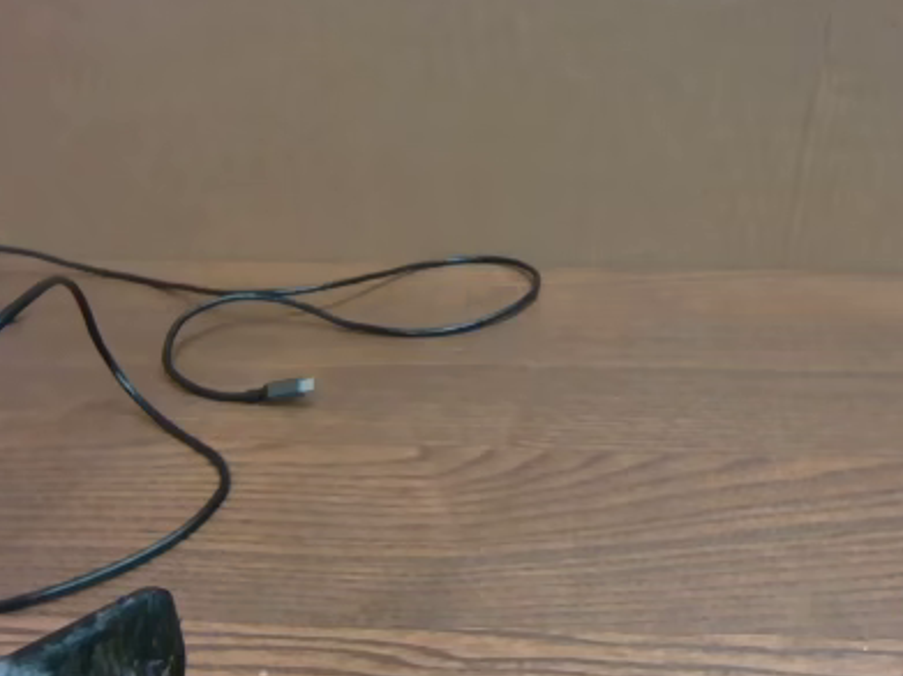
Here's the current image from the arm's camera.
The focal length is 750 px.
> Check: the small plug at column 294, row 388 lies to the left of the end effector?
Yes.
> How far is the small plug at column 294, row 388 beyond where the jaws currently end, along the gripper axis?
313 mm or so.
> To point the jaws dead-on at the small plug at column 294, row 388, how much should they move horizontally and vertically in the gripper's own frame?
You'd move 151 mm left and 127 mm down.
